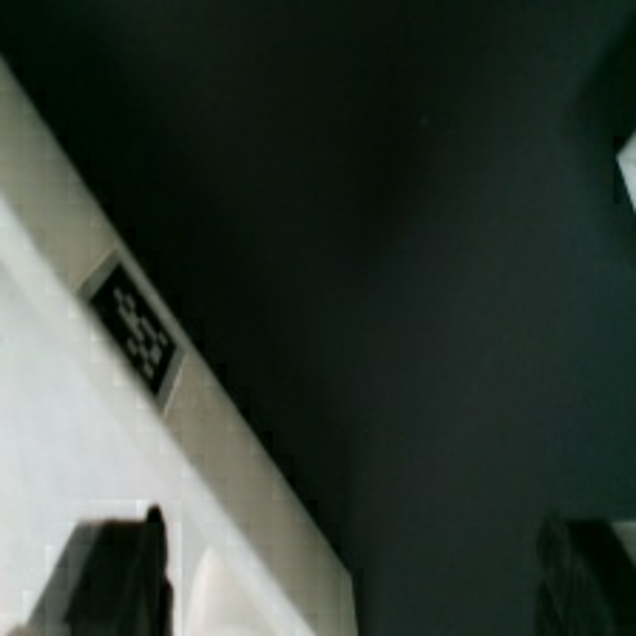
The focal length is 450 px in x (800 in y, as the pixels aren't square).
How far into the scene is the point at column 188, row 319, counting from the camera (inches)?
5.2 in
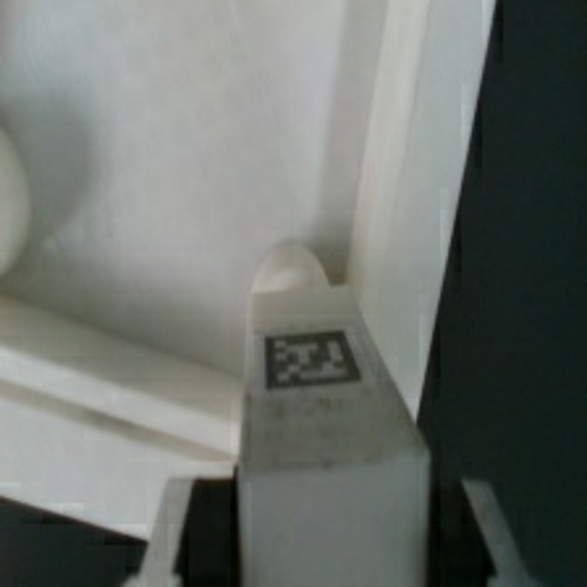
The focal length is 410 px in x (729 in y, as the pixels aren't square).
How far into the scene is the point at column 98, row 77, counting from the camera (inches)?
5.6 in
